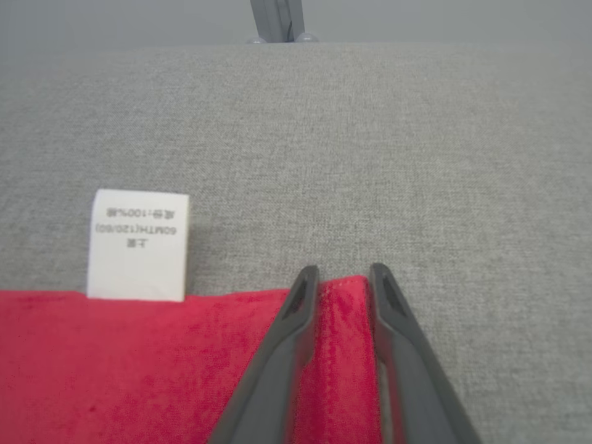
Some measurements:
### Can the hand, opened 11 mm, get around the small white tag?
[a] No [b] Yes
a

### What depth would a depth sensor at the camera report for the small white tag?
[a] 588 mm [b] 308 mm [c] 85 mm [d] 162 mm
c

